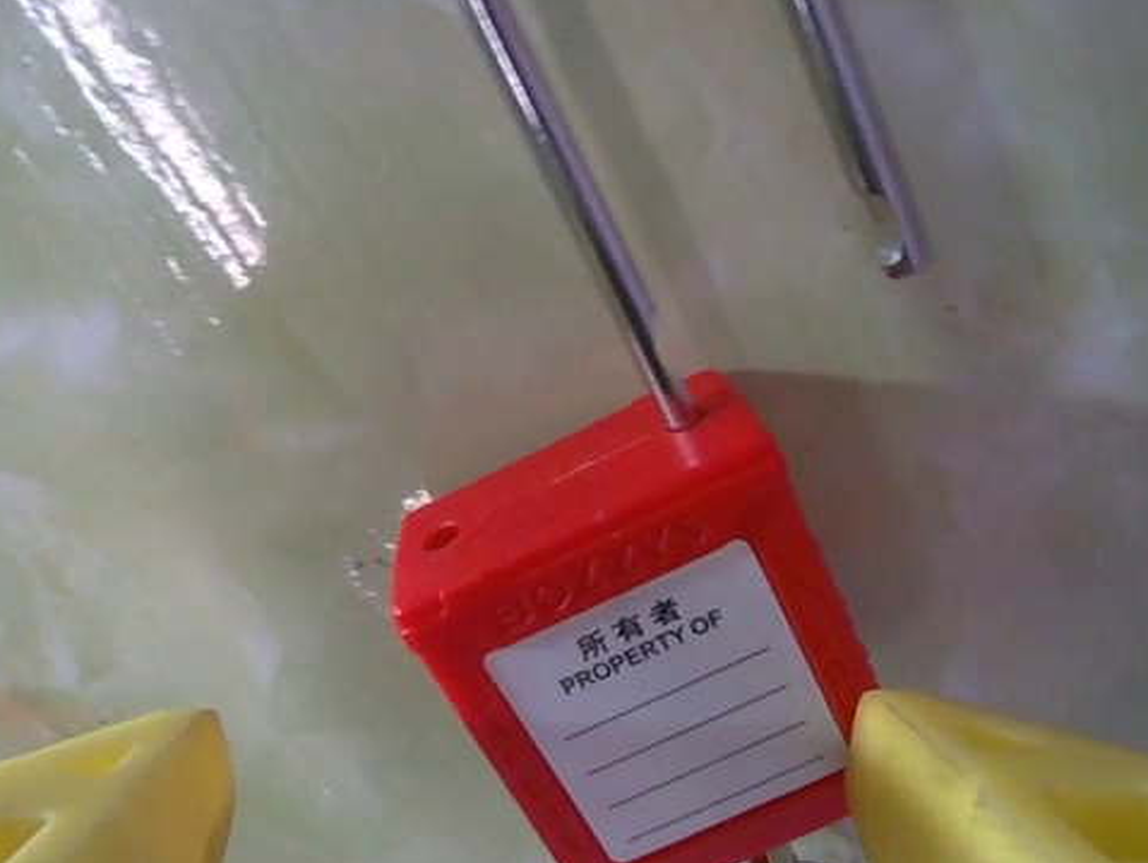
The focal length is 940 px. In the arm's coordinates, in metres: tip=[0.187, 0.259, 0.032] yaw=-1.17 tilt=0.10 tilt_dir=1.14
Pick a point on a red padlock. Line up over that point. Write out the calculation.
Red padlock: at (642, 676)
Spot straight below the gripper: (540, 742)
Offset right in the image ≈ 0.009 m
Offset up in the image ≈ 0.007 m
Image right, in the arm's axes = (cos(yaw), sin(yaw)) = (cos(-1.17), sin(-1.17)) = (0.390, -0.921)
Image up, in the arm's axes = (-sin(yaw), cos(yaw)) = (0.921, 0.390)
Move = offset right × image right + offset up × image up = 0.009 × (0.390, -0.921) + 0.007 × (0.921, 0.390) = (0.010, -0.006) m
New position = tip + move = (0.187, 0.259) + (0.010, -0.006) = (0.197, 0.253) m
Length of the move = √(0.010² + (-0.006)²) = 0.012 m
Lined up to begin with (within 0.02 m)? 0.012 < 0.02, so yes
